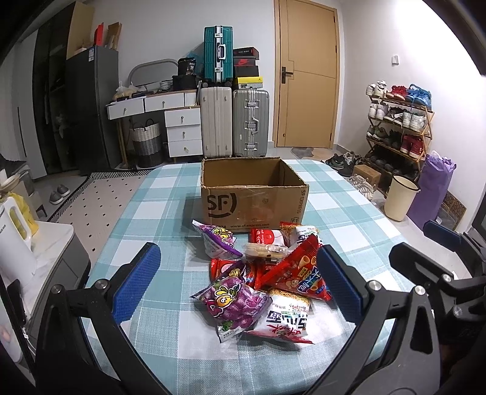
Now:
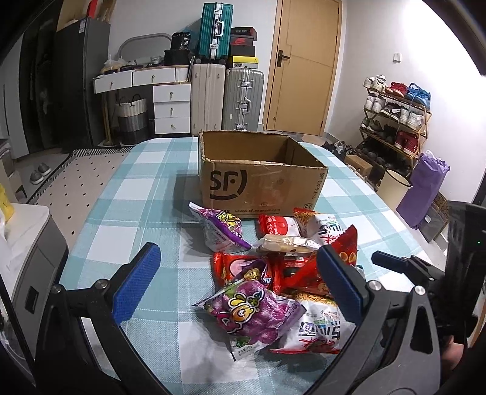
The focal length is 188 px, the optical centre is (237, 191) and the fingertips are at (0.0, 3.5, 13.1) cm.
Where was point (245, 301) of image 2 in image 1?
[227, 292]
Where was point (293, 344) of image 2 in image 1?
[261, 328]
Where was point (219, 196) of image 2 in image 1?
[215, 214]
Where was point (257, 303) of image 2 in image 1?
[236, 293]
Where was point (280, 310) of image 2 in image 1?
[253, 300]
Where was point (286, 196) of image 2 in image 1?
[274, 212]
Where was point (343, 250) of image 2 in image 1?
[305, 254]
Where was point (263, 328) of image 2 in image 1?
[240, 314]
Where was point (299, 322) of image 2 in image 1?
[268, 311]
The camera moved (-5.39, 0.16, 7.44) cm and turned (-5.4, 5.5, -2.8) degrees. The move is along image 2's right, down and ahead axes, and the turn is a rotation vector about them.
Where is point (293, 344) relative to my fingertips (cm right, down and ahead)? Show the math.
Match in image 1: (261, 328)
Lens distortion: too large to triangulate
Depth by eye ≈ 13.8 cm
Right of the camera ≈ 5.7 cm
Down from the camera ≈ 15.7 cm
From the fingertips = (right, down, depth) − fingertips = (5.7, 15.7, 13.8) − (0.0, 3.5, 13.1) = (5.7, 12.2, 0.7) cm
Between the fingers? no
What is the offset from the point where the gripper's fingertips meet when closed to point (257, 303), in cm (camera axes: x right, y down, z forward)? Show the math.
Match in image 1: (236, 293)
Lens distortion: too large to triangulate
Depth by eye ≈ 17.4 cm
Right of the camera ≈ 2.2 cm
Down from the camera ≈ 11.9 cm
From the fingertips = (right, down, depth) − fingertips = (2.2, 11.9, 17.4) − (0.0, 3.5, 13.1) = (2.2, 8.4, 4.3) cm
Between the fingers? no
